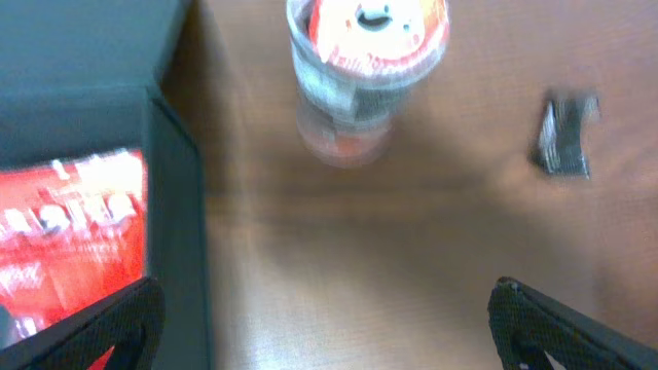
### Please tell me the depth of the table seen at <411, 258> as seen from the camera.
about 22.3 centimeters

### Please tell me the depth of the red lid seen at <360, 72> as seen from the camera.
about 14.8 centimeters

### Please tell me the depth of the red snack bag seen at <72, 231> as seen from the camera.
about 16.2 centimeters

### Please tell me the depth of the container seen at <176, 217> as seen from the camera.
about 17.8 centimeters

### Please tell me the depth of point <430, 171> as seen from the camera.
about 24.2 centimeters

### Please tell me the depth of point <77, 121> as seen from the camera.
about 16.6 centimeters

